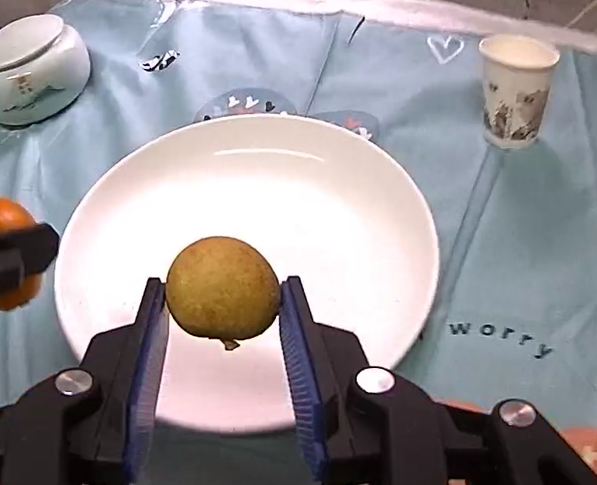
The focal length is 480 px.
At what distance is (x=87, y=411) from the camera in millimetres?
69

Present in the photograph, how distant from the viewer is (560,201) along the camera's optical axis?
1.136 ft

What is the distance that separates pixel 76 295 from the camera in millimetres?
292

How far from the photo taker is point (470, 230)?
13.36 inches

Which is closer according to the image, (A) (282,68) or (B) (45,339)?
(B) (45,339)

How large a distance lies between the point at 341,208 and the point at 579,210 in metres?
0.198

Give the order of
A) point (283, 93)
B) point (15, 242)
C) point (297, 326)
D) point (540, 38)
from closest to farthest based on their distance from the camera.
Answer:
point (297, 326), point (15, 242), point (283, 93), point (540, 38)

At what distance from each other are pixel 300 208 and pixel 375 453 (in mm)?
292

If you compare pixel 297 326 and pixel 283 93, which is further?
pixel 283 93

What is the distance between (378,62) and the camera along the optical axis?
0.465 metres

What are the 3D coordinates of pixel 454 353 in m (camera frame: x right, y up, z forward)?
(0.099, -0.072, 0.286)

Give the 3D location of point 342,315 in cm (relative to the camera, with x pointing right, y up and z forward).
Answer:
(2.8, -4.7, 30.1)

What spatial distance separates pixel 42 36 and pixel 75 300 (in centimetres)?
29.8

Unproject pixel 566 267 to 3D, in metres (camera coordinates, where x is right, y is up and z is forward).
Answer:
(0.197, -0.025, 0.310)

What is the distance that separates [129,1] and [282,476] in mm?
635

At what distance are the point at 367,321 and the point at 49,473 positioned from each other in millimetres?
255

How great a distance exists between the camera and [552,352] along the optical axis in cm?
27.5

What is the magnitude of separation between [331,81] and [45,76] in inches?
11.39

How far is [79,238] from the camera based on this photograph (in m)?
0.317

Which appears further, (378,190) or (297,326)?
(378,190)

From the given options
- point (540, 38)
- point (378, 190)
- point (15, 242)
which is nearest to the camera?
point (15, 242)

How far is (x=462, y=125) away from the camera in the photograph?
1.330 feet

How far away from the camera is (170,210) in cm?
35.8
